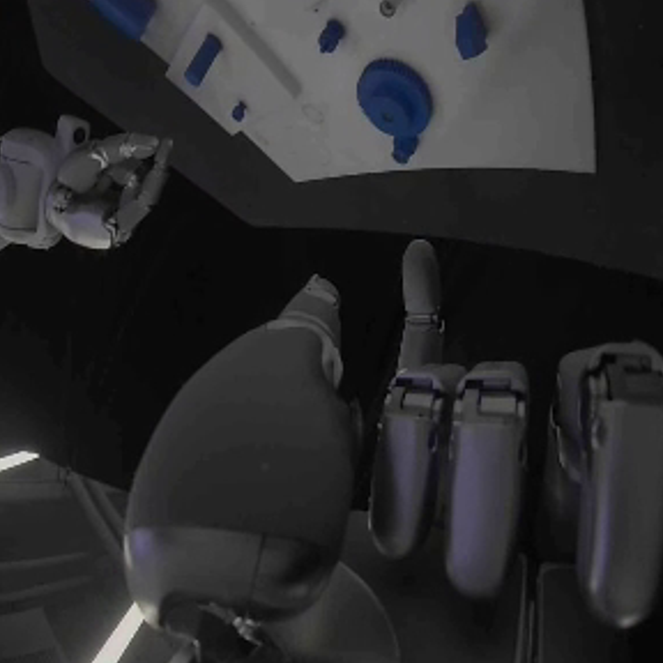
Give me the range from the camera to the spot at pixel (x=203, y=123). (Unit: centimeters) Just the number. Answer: 39.6
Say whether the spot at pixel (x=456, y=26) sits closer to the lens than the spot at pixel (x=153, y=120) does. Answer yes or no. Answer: yes
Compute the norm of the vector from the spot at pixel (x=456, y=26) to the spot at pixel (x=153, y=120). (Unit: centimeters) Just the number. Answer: 51.4
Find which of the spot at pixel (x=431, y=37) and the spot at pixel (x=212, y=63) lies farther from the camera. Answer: spot at pixel (x=212, y=63)
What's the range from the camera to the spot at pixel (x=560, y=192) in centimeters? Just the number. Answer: 20.6
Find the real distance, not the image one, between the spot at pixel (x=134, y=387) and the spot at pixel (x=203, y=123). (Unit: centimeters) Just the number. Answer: 82.5
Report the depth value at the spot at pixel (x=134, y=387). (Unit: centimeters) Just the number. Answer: 94.1
